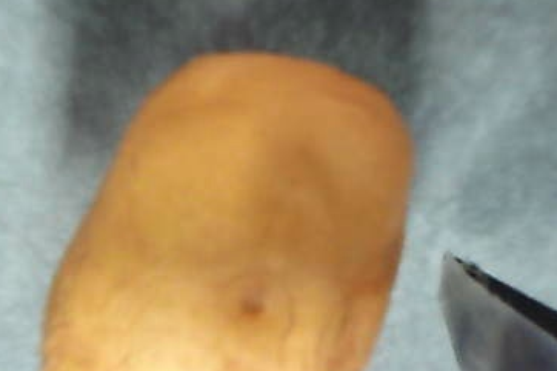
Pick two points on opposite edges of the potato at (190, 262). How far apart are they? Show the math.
Physical size ~ 5.2 cm
Edges: (88, 212), (369, 351)
Size in pixels = sqrt((369 - 88)**2 + (351 - 212)**2) = 313 px
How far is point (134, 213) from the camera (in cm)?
10.8
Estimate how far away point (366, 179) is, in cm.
11.0
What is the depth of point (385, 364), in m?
0.162
